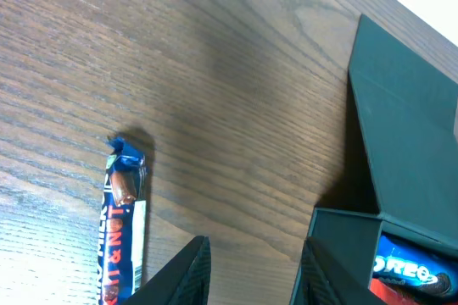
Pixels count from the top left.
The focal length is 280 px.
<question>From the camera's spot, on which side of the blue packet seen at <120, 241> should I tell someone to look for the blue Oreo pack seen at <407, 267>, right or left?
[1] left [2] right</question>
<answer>2</answer>
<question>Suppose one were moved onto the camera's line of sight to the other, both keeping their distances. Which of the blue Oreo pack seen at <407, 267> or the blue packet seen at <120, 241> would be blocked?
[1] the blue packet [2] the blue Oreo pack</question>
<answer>2</answer>
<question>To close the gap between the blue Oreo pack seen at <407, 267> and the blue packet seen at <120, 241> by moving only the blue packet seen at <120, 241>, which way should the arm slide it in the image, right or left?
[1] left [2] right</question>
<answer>2</answer>
